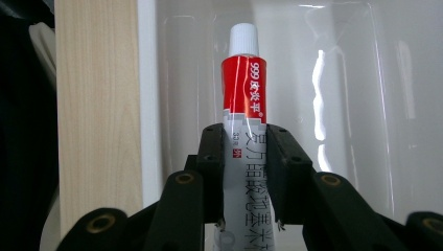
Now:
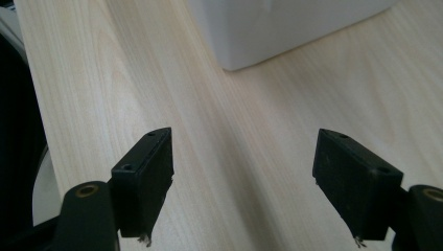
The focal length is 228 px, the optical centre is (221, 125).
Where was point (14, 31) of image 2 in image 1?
[52, 61]
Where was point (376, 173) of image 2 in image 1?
on the gripper
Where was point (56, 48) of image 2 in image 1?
[84, 153]
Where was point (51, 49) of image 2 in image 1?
[79, 152]
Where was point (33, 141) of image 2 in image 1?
[50, 187]
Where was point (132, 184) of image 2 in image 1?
on the gripper
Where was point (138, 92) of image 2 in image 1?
hidden
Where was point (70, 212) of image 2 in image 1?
on the gripper
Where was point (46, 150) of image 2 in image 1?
[59, 193]
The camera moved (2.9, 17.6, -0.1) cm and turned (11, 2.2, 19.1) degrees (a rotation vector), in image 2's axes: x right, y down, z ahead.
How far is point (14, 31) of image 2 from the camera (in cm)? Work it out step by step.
Same point in image 1: (52, 61)
Lens distortion: small
Without the rotation = (52, 61) rotated by (-11, -2.2, -19.1) degrees = (35, 165)
Parallax in y = 165 - 31 = 134 px
Pixels from centre = 165 - 125 = 40 px
Depth = (focal length * move down - pixels from centre * move ahead) / parallax = (228 * 17.6 - 40 * (-0.1)) / 134 = (4012.8 - (-4)) / 134 = 4016.8 / 134 = 30.0 cm
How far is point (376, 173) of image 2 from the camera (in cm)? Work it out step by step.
Same point in image 1: it moves with the camera, so can't triangulate
Depth ≈ 6.5 cm
